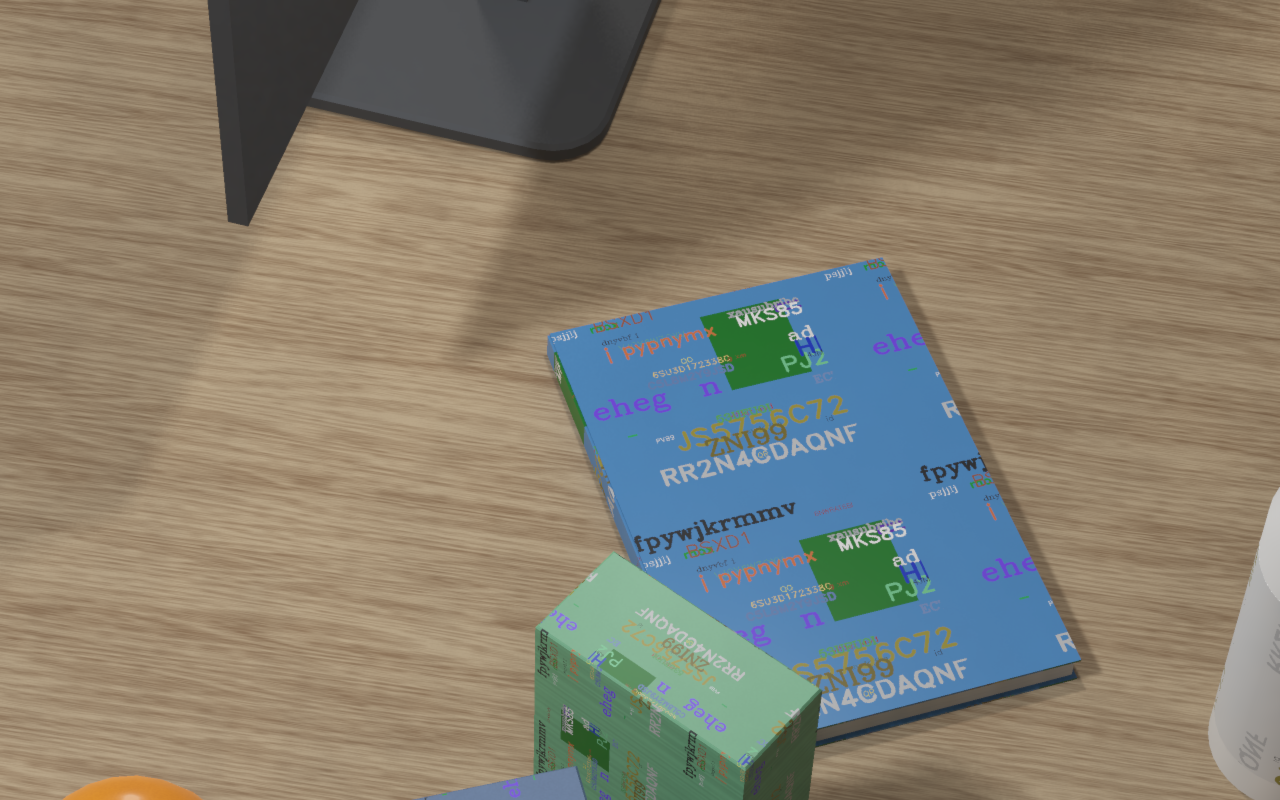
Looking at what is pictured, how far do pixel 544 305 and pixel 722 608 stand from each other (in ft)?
0.583

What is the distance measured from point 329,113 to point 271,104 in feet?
0.755

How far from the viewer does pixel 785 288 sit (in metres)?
1.420

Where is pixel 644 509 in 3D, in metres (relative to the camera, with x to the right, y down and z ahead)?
(0.002, 0.043, 1.345)

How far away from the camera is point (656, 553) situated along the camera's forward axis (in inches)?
52.43

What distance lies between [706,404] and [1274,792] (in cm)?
27.4

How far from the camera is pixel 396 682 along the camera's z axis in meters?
1.306

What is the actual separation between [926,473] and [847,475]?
3.1cm

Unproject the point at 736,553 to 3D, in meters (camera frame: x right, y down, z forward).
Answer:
(0.037, 0.059, 1.333)

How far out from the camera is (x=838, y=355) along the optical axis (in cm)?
139.8

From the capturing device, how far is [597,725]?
3.682ft

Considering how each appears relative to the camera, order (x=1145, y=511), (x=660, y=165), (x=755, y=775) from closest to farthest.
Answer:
(x=755, y=775)
(x=1145, y=511)
(x=660, y=165)

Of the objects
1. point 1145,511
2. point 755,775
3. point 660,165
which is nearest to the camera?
point 755,775

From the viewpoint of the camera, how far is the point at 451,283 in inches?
56.44

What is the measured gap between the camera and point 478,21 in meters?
1.518

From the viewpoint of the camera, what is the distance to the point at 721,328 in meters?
1.405

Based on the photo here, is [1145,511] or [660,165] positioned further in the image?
[660,165]

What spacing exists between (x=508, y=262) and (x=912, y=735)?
0.926 feet

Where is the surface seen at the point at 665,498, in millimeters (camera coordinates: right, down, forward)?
(10, 39, 1349)

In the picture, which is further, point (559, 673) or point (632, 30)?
point (632, 30)

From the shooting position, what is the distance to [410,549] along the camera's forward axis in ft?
4.414

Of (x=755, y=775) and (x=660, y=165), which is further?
(x=660, y=165)

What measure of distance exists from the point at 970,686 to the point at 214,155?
414 mm
